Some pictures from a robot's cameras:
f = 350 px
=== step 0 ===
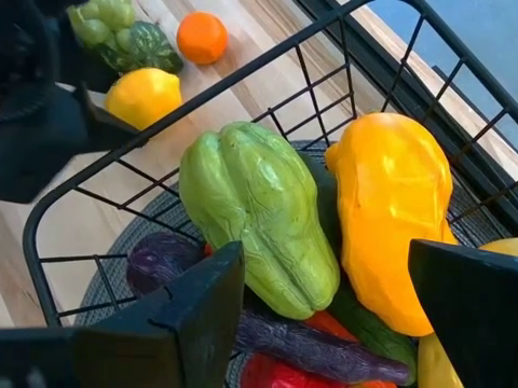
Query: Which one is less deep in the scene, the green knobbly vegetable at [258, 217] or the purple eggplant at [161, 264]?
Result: The green knobbly vegetable.
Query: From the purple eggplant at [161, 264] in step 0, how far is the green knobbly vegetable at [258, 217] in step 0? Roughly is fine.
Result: I'd say 68 mm.
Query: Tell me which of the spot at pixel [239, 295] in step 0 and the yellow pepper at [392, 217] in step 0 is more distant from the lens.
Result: The yellow pepper at [392, 217] in step 0 is the more distant one.
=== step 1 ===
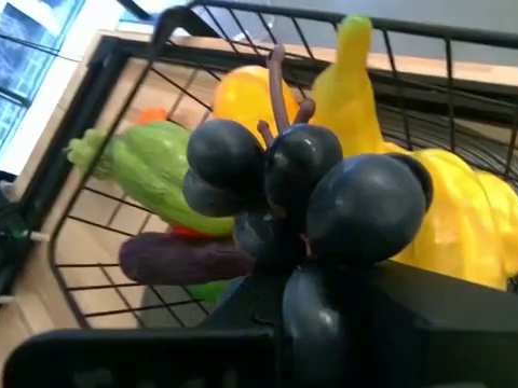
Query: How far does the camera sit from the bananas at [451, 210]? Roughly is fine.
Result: Estimated at 157 mm.
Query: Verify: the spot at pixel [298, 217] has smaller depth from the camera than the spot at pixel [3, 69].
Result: yep
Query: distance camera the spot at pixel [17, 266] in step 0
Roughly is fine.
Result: About 327 mm.
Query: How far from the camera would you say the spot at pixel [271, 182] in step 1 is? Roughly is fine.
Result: 92 mm, roughly.
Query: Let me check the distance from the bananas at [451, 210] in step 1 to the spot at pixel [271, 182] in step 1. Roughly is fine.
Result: Somewhere around 108 mm.
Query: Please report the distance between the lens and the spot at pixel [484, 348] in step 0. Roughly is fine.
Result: Somewhere near 67 mm.
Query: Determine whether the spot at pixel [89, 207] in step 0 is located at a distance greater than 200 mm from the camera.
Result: yep
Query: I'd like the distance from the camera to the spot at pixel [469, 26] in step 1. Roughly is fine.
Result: Somewhere near 255 mm.
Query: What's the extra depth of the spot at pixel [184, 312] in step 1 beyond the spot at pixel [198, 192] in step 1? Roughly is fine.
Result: Estimated 225 mm.
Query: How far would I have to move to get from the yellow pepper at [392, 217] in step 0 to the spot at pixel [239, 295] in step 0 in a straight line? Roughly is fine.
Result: The distance is about 92 mm.
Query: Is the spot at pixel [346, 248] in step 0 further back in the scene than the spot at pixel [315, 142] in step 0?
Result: nope
